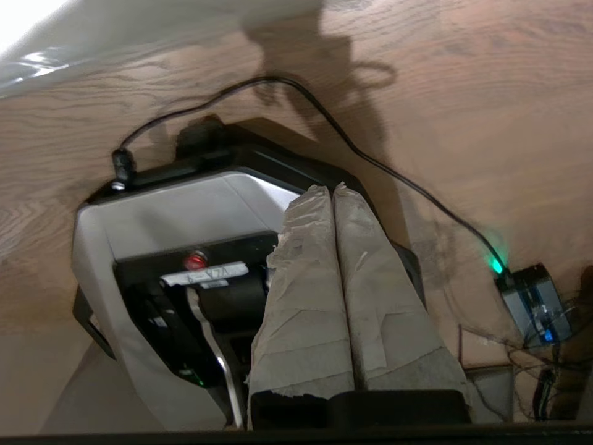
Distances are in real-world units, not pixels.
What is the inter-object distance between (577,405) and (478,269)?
50.1 centimetres

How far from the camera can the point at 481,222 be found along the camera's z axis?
768mm

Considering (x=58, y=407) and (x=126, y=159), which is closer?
(x=126, y=159)

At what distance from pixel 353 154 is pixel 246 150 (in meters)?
0.258

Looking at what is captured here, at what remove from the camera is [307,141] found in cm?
70.4

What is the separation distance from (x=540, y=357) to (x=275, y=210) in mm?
804

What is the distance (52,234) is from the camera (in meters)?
0.878

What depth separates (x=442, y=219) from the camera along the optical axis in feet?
2.523

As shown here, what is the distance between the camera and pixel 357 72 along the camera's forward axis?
2.072 feet

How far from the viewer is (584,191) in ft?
2.354

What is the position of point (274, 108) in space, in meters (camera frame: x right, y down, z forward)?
(-0.039, -0.193, 0.676)

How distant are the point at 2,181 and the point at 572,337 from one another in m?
1.251

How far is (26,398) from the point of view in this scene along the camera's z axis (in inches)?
34.64

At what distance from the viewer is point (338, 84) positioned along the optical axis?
2.117ft

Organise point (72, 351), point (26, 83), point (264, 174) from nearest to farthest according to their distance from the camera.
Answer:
point (264, 174) → point (26, 83) → point (72, 351)

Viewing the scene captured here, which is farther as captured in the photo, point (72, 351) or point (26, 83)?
point (72, 351)

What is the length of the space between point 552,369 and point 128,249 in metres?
0.984

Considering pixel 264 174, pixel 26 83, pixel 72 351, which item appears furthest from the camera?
pixel 72 351

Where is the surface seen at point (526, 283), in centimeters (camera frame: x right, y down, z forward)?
(45.5, 12.1, 78.8)

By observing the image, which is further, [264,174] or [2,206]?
[2,206]

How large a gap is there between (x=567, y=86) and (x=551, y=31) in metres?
0.095

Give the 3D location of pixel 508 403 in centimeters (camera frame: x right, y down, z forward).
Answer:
(54.2, 46.5, 101.3)

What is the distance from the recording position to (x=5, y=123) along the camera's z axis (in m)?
0.736
